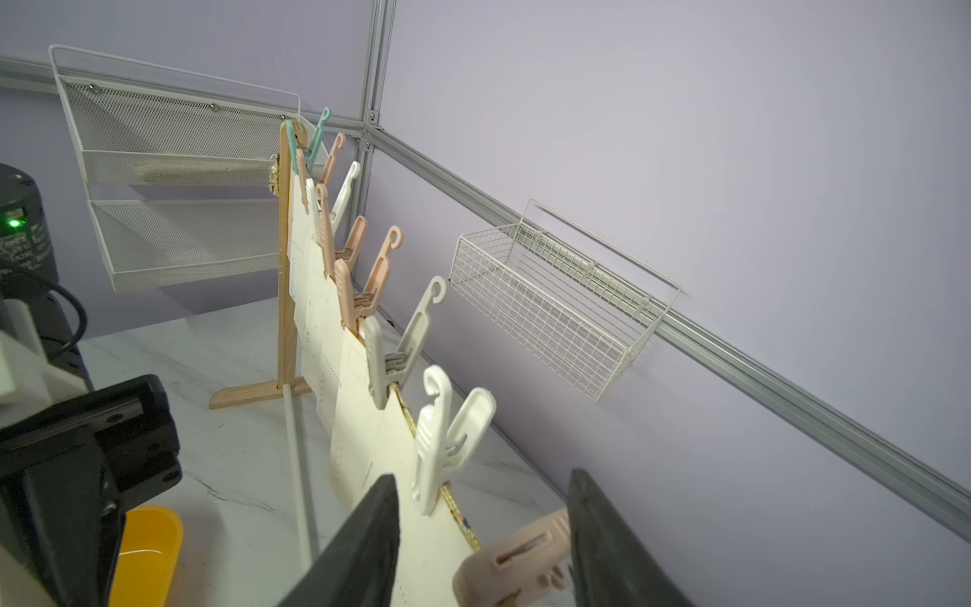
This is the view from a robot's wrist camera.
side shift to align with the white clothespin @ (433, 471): 2.0 cm left.
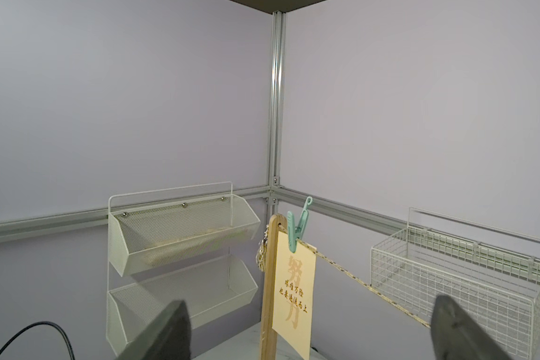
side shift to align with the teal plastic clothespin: 2.1 cm left.
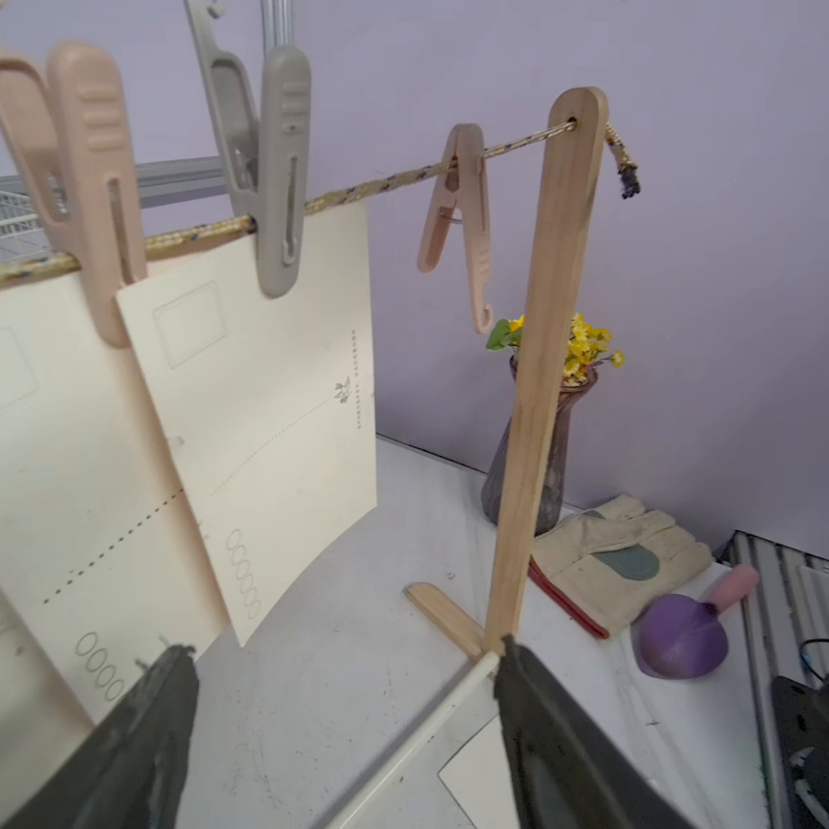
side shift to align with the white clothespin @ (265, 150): 2.3 cm left.
